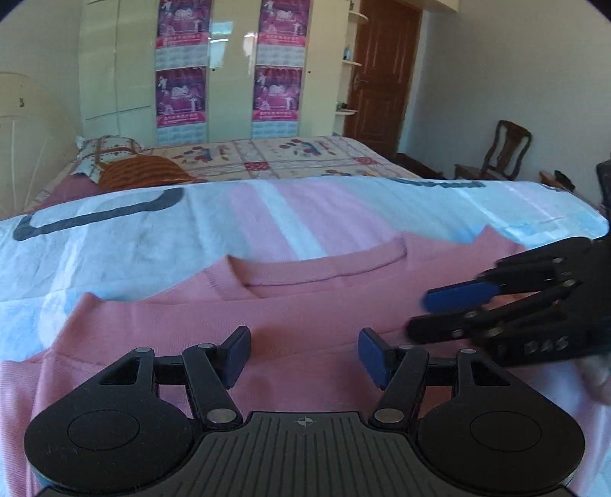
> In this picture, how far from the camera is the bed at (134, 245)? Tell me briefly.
It's roughly 23 cm from the lens.
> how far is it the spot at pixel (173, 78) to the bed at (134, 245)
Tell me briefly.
Straight line: 201 cm.
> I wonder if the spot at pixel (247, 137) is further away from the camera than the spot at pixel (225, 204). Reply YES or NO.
YES.
